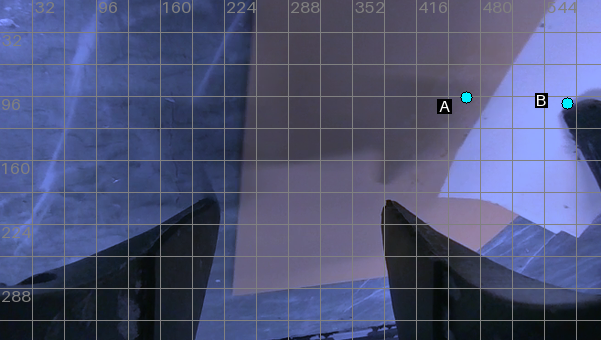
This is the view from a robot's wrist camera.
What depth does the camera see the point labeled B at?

Approx. 14.6 cm

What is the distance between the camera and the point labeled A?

Approx. 13.9 cm

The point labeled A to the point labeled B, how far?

Approx. 4.3 cm

